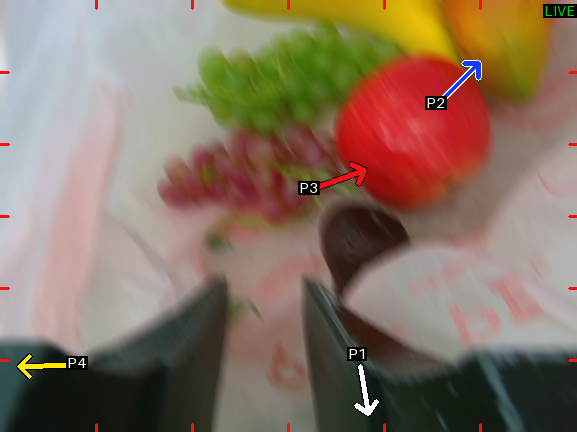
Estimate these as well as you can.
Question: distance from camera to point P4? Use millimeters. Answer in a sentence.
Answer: The depth of point P4 is 31 millimeters.

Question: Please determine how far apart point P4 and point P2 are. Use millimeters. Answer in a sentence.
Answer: The direct distance between point P4 and point P2 works out to 251 millimeters.

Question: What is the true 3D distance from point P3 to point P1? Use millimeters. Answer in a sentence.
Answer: Taking depth into account, point P3 and point P1 are 166 millimeters apart.

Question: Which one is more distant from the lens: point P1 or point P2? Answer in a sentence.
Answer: Comparing how far point P1 and point P2 are from the camera, the farther is point P2.

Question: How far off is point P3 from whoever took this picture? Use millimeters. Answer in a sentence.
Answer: The depth of point P3 is 208 millimeters.

